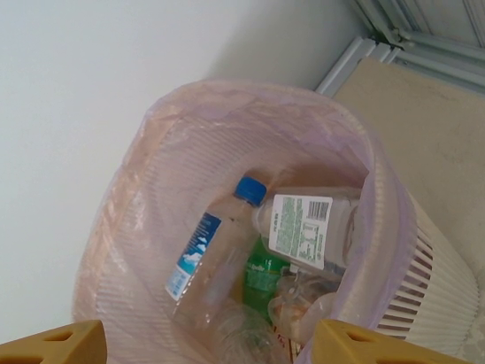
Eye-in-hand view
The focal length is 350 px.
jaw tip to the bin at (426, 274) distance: 6.7 inches
